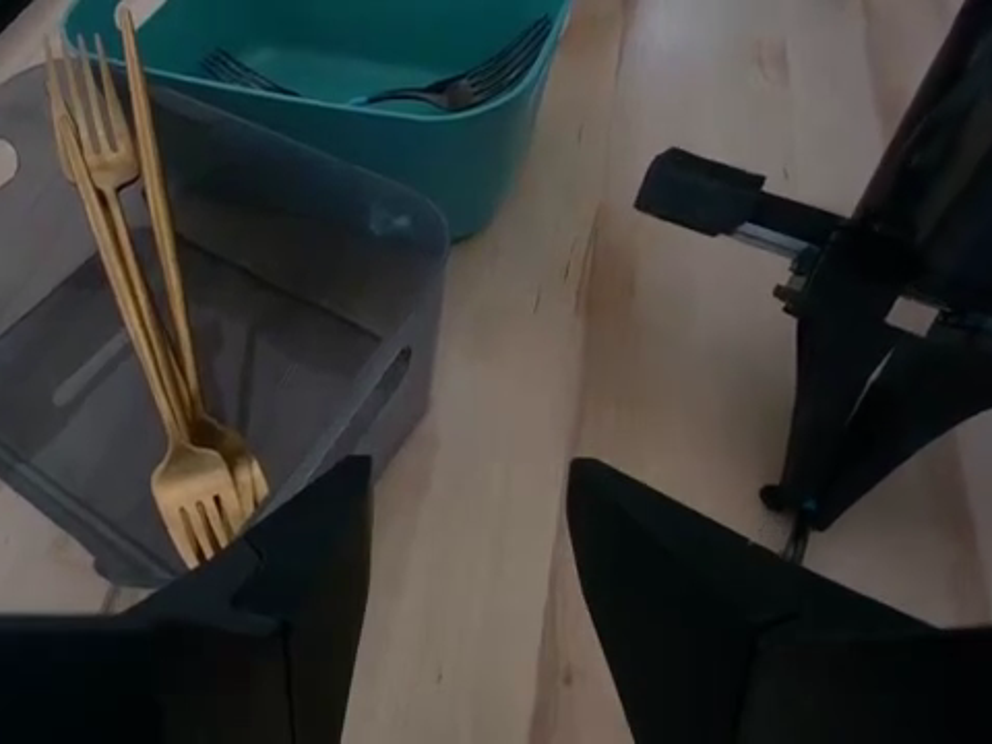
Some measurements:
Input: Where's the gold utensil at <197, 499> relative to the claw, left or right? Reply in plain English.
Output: Should be left.
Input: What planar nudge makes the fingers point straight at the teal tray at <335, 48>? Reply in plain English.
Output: Adjust 5.8 cm left and 10.1 cm up.
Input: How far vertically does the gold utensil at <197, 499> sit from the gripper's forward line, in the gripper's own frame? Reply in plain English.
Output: Looks like 4.3 cm down.
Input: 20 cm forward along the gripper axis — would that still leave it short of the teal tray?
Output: Yes
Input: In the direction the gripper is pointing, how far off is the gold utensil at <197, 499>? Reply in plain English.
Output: That'd be 7.3 cm.
